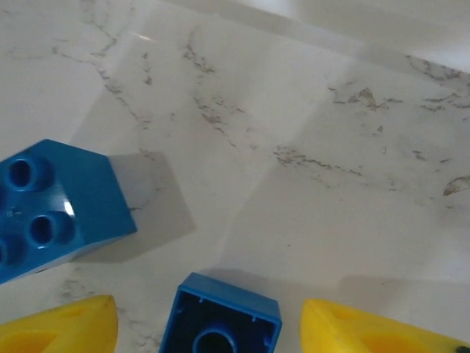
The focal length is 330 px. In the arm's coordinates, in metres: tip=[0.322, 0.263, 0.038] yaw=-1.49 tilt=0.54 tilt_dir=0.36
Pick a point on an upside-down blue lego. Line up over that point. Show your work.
Upside-down blue lego: at (217, 340)
Going straight down, the gripper lands at: (212, 308)
Offset right in the image ≈ 0.001 m
Offset up in the image ≈ -0.011 m
Image right, in the arm's axes = (cos(yaw), sin(yaw)) = (cos(-1.49), sin(-1.49)) = (0.081, -0.997)
Image up, in the arm's axes = (-sin(yaw), cos(yaw)) = (0.997, 0.081)
Move = offset right * image right + offset up * image up = 0.001 * (0.081, -0.997) + (-0.011) * (0.997, 0.081) = (-0.011, -0.002) m
Goal = tip + move = (0.322, 0.263) + (-0.011, -0.002) = (0.311, 0.261) m
Distance to move = sqrt((-0.011)^2 + (-0.002)^2) = 0.011 m
Lined up already (within 0.02 m)? 0.011 < 0.02, so yes
